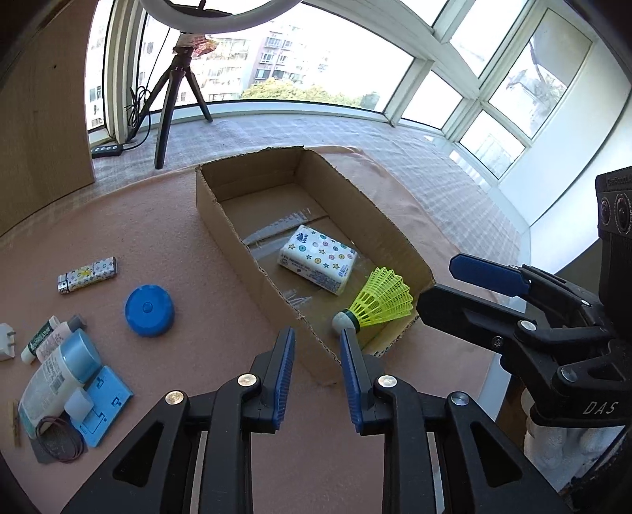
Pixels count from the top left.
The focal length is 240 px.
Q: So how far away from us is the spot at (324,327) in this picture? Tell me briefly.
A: It's 240 mm away.
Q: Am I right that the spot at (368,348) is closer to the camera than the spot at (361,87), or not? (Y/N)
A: Y
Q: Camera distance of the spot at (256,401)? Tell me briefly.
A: I'd say 70 mm.
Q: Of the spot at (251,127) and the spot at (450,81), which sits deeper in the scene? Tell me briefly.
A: The spot at (450,81) sits farther back.
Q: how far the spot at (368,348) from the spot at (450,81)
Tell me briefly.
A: Looks like 1231 mm.
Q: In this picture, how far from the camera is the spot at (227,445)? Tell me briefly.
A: Close to 47 mm.
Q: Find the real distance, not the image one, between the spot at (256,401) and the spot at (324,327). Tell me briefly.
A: 173 mm or so.
